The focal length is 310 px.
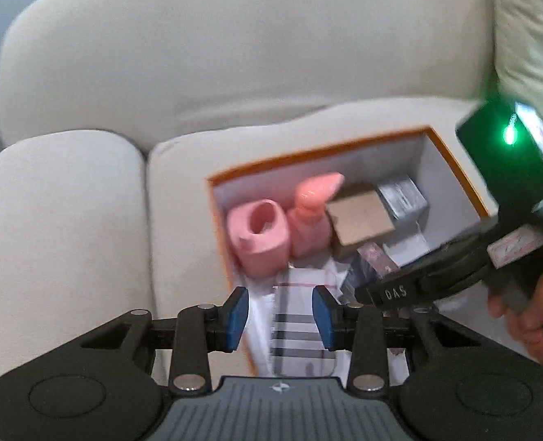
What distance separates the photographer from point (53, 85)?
0.328 metres

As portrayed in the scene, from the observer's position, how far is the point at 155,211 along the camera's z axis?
36.3 centimetres

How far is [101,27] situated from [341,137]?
1.193 feet

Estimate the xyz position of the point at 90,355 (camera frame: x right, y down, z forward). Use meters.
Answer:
(-0.046, 0.034, 0.063)

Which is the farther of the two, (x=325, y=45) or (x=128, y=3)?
(x=325, y=45)

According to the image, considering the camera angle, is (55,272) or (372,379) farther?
(55,272)

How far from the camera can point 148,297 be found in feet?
1.035

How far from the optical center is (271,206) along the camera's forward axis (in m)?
0.252

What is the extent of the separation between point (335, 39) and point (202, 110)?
21.3 cm

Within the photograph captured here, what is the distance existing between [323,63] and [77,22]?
14.00 inches

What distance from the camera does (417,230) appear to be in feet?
0.983

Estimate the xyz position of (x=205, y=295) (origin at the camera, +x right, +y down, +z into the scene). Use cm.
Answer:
(-6.7, 7.6, 30.2)

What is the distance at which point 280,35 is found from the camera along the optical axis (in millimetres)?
357

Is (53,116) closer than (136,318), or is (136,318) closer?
(136,318)

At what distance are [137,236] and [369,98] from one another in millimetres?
393

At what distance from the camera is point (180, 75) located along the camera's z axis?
1.209ft

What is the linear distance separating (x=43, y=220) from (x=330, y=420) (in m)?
0.361

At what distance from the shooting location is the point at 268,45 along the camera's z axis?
36.3cm

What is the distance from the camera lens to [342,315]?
0.103m

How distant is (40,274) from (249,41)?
373 millimetres

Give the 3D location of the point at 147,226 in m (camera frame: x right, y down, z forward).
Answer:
(-0.156, 0.007, 0.365)

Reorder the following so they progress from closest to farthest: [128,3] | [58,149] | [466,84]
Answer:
[128,3] → [58,149] → [466,84]

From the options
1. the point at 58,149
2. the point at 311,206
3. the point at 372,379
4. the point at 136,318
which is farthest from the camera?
the point at 58,149
